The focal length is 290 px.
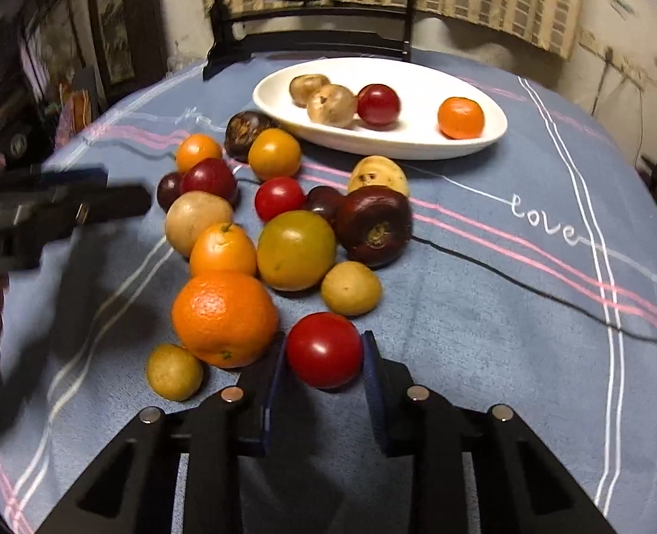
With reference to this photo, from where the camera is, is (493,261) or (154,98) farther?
(154,98)

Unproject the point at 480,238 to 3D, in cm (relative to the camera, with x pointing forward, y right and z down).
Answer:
(16.1, 9.6, -1.8)

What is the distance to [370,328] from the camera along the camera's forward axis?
133mm

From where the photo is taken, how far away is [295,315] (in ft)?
0.453

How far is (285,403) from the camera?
111 mm

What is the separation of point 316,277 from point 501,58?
43.42 inches

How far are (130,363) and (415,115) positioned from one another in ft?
1.027

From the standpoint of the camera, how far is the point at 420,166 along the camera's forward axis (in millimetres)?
206

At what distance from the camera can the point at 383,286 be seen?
0.146 metres

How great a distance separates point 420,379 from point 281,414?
63mm

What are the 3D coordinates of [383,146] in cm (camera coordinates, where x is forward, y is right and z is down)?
(17.3, 3.6, -8.0)

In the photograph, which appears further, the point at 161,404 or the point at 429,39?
the point at 429,39

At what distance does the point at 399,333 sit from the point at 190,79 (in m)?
0.533

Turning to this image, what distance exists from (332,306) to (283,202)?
0.218ft

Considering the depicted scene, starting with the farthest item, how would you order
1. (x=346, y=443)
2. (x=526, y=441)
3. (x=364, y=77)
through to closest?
(x=364, y=77) → (x=346, y=443) → (x=526, y=441)

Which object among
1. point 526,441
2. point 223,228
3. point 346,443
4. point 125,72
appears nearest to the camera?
point 526,441

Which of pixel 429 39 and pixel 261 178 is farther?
pixel 429 39

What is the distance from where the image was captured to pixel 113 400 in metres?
0.104

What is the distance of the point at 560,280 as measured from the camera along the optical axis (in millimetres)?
138

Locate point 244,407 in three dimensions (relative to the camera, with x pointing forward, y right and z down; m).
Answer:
(0.073, -0.025, 0.041)

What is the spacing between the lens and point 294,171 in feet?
0.628

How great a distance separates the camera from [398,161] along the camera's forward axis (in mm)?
210

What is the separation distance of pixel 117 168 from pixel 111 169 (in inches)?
0.43
